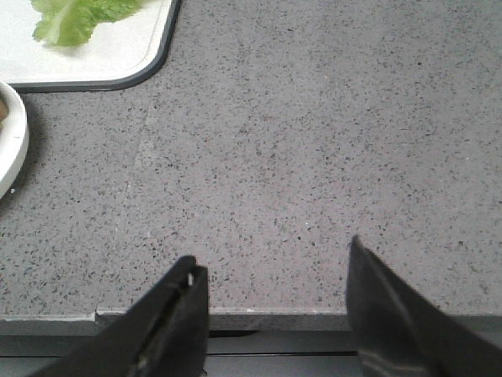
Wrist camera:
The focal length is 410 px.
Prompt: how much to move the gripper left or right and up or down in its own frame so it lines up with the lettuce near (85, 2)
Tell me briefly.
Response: Go 18.8 cm left and 8.0 cm up.

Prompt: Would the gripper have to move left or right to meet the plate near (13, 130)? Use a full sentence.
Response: The side of the gripper that the plate near (13, 130) is on is the left.

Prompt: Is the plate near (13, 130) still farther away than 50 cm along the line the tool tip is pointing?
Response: No

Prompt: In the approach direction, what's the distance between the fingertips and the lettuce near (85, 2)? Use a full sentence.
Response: Projected onto the approach axis, the distance from the fingertips to the lettuce near (85, 2) comes to 35.3 cm.

